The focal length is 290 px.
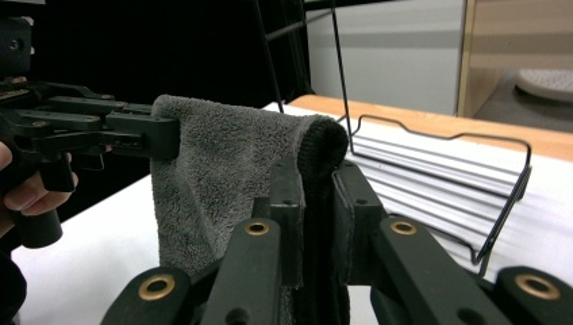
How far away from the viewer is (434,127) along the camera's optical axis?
0.46 m

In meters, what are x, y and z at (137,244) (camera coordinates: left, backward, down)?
(0.185, -0.364, 0.102)

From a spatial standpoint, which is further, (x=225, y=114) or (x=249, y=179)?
(x=225, y=114)

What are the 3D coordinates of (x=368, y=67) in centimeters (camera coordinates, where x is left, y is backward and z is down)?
(-44.3, -157.7, -51.1)

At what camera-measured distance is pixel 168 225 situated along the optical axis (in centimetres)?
18.1

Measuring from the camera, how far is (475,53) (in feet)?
4.09

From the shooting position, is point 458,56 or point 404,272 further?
point 458,56

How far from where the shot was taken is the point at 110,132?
0.547 ft

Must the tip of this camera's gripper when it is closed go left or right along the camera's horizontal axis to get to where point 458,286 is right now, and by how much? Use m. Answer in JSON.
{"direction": "right", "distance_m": 0.022}

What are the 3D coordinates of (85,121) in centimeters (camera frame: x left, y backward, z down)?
(11.0, -16.1, -2.3)

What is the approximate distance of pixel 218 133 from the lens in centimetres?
15.8

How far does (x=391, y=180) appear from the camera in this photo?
355 millimetres

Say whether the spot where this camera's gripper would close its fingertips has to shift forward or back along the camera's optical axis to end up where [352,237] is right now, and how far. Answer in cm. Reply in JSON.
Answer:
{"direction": "back", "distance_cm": 3.5}

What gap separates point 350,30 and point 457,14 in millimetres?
505

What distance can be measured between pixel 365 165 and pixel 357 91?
141.3 centimetres

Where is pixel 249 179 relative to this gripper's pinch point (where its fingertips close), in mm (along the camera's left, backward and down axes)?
(25, -18, 1)

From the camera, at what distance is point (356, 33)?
1523mm

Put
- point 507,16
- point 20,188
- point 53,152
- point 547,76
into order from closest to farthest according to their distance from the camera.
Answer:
point 53,152, point 20,188, point 507,16, point 547,76

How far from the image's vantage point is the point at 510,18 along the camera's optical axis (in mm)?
1111

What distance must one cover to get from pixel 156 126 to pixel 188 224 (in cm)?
5.9

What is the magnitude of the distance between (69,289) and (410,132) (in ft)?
1.57

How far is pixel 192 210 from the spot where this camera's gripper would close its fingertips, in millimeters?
86

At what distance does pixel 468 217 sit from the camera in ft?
0.94

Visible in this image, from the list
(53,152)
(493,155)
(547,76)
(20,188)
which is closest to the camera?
(53,152)

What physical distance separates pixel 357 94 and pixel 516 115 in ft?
2.61

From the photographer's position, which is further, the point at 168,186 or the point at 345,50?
the point at 345,50

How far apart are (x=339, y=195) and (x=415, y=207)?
25.9 centimetres
